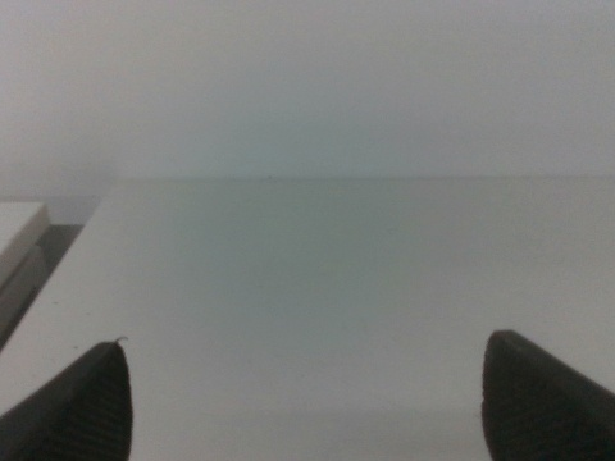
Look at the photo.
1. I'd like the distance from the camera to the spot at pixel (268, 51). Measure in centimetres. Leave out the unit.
58.1
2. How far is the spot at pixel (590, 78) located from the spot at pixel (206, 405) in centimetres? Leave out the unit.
49.6
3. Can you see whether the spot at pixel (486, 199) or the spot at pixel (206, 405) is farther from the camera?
spot at pixel (486, 199)
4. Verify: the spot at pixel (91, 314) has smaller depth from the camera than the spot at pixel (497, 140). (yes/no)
yes
